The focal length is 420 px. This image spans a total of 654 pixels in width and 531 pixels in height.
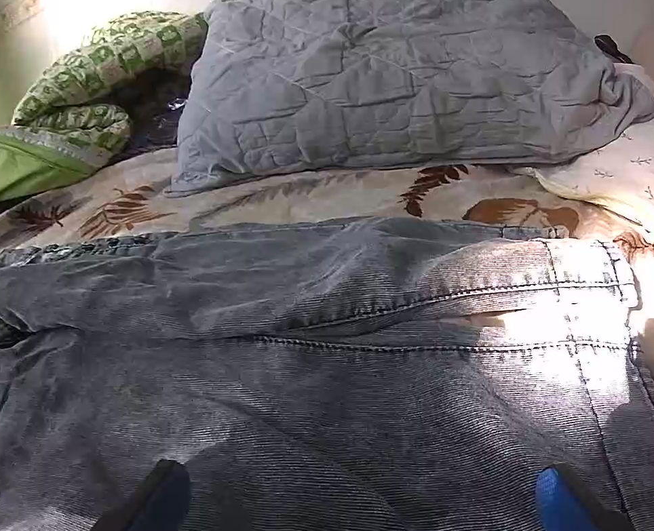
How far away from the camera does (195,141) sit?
0.523m

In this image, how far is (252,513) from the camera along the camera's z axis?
0.505ft

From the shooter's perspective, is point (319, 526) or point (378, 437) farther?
point (378, 437)

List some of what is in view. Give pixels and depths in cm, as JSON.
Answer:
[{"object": "white pillow", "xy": [638, 174], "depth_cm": 36.9}]

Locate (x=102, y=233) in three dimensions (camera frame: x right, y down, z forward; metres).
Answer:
(-0.276, -0.050, 0.462)

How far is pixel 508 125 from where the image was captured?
452mm

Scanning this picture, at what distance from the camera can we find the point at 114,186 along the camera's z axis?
1.950 feet

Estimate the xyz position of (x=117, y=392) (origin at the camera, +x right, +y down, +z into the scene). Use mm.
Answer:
(-132, 73, 227)

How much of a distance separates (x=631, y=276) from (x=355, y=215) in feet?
0.870

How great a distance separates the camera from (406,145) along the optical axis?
1.621 feet

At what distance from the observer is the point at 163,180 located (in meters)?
0.564

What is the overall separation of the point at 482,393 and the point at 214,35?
65.3cm

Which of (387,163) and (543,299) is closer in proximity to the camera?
(543,299)

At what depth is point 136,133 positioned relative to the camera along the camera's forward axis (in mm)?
696

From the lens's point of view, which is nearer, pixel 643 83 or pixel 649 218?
pixel 649 218

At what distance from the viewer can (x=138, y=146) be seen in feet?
2.223

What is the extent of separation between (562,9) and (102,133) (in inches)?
37.75

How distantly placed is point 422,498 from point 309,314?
12.1 cm
